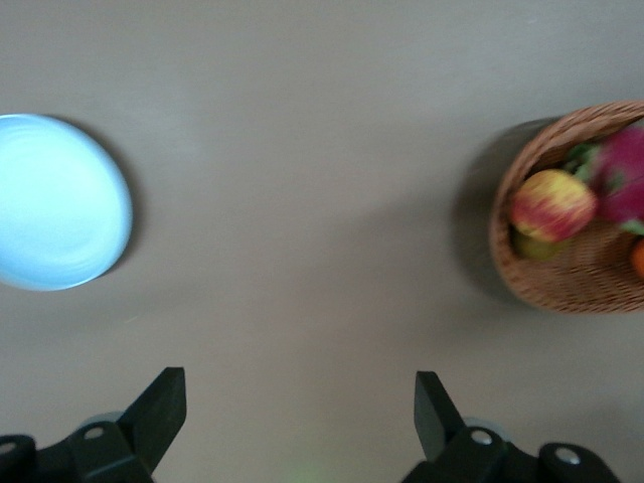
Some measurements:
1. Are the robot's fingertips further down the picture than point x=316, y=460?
no
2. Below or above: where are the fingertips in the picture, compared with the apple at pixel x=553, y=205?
below
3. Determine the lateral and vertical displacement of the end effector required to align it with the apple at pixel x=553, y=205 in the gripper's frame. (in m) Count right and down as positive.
0.23, -0.08
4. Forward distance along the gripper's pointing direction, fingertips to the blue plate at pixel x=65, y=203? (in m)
0.30
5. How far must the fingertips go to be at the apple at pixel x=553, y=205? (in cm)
33
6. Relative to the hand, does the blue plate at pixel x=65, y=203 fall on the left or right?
left
